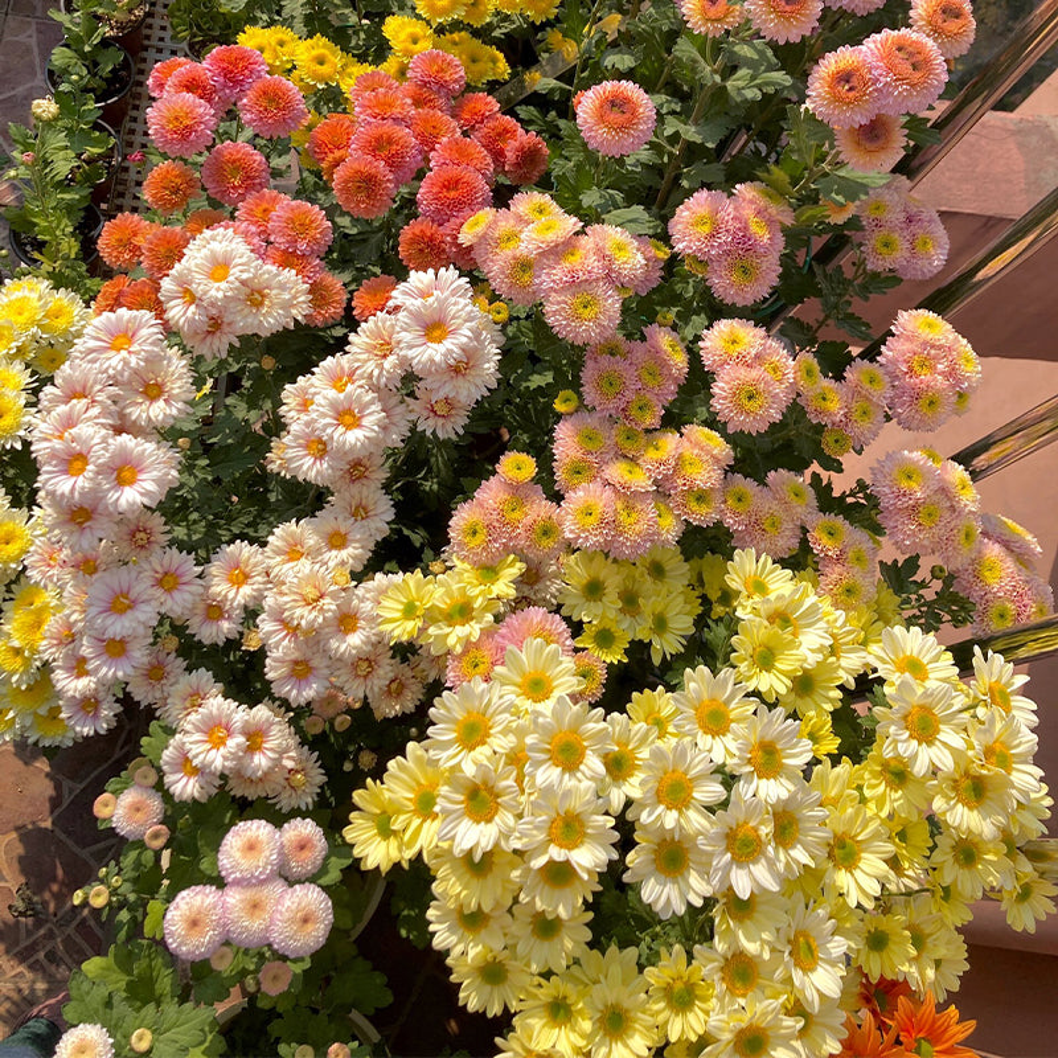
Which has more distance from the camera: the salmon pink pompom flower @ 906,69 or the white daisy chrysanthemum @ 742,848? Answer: The salmon pink pompom flower.
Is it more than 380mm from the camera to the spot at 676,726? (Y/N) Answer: Y.
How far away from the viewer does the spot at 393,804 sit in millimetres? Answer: 656mm.
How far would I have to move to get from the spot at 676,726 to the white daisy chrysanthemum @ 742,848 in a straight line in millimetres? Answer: 75mm.
